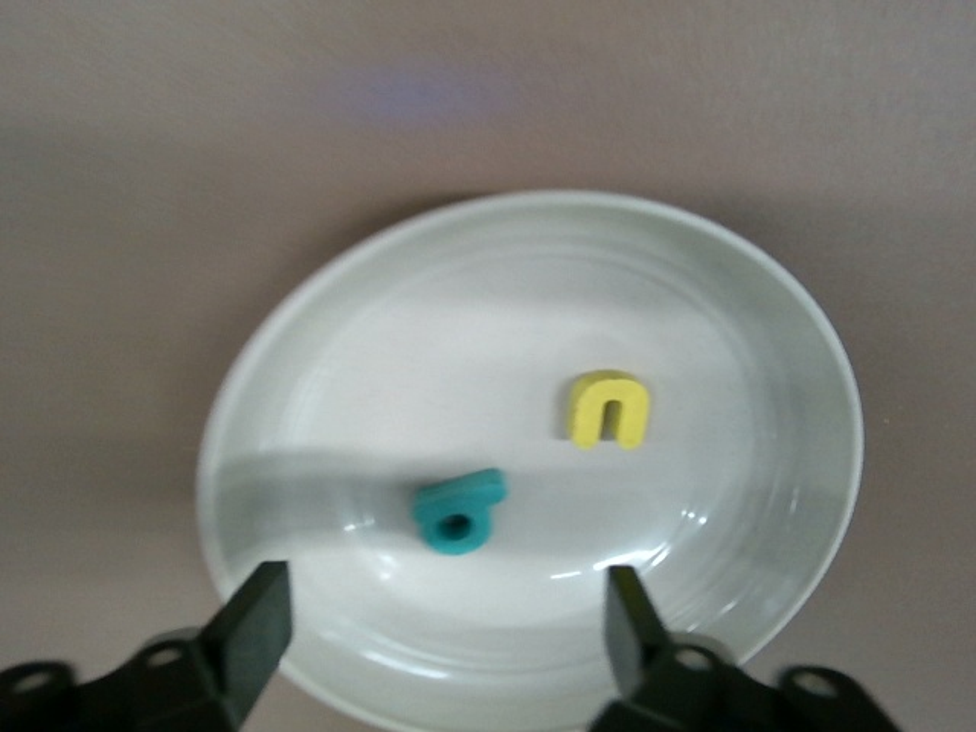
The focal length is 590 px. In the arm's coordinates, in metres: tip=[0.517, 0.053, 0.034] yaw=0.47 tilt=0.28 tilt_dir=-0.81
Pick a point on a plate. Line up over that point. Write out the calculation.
Plate: pixel (421, 365)
Where the gripper would land: (449, 518)
Gap right in the picture: about -0.006 m
Gap up in the picture: about 0.051 m
Picture right, in the arm's axes = (cos(yaw), sin(yaw)) = (cos(0.47), sin(0.47)) = (0.892, 0.453)
Picture up, in the arm's axes = (-sin(yaw), cos(yaw)) = (-0.453, 0.892)
Move = gap right * picture right + gap up * picture up = -0.006 * (0.892, 0.453) + 0.051 * (-0.453, 0.892) = (-0.028, 0.043) m
Goal = tip + move = (0.517, 0.053) + (-0.028, 0.043) = (0.489, 0.096) m
Distance to move = sqrt((-0.028)^2 + 0.043^2) = 0.051 m
Lined up before the move (within 0.02 m)? 0.051 >= 0.02, so no
